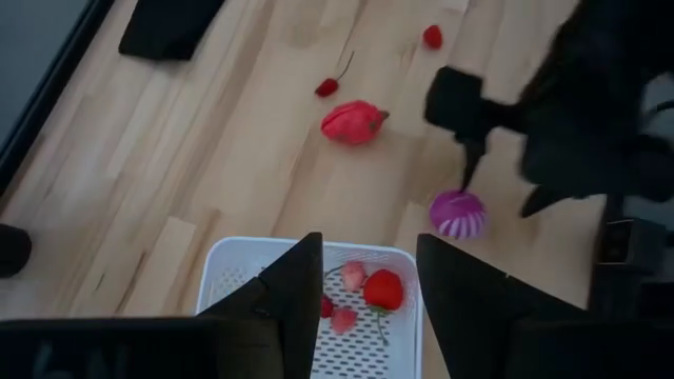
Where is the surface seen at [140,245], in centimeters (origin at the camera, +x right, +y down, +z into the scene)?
(-24.5, 6.5, 41.7)

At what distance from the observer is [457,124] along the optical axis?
265mm

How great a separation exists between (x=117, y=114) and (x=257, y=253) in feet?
1.019

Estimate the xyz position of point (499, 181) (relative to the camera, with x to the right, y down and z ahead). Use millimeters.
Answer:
(180, -13, 381)

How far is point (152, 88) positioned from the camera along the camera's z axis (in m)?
0.480

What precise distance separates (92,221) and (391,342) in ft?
1.311

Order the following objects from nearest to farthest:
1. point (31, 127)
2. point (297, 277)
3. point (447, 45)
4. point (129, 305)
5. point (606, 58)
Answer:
point (297, 277), point (606, 58), point (129, 305), point (447, 45), point (31, 127)

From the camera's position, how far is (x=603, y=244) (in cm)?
33.2

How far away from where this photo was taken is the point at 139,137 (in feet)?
1.511

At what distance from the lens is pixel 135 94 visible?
48.1 centimetres

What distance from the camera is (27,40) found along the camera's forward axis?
51.0 cm

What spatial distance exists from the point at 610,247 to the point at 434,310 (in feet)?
1.078

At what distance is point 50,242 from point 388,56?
500 millimetres

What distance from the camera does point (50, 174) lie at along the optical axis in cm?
46.4

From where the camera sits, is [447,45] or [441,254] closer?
[441,254]

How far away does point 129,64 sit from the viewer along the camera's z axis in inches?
19.57

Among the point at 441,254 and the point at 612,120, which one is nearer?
the point at 441,254

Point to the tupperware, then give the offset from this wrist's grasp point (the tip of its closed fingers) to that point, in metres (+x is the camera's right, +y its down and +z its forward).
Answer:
[237,262], offset (-0.117, 0.054, 0.248)
